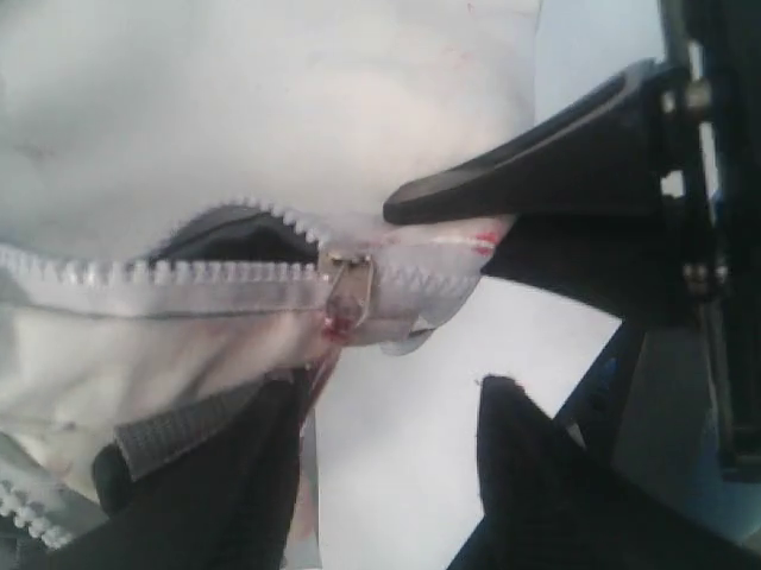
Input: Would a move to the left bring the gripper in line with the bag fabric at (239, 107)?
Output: yes
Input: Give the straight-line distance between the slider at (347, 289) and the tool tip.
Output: Approximately 0.028 meters.
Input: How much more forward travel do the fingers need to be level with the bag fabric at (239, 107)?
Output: 0.172 meters ahead.
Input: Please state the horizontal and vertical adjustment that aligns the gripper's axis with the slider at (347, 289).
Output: It's 0.009 meters to the left and 0.020 meters up.
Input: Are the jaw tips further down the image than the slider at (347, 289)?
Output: Yes.
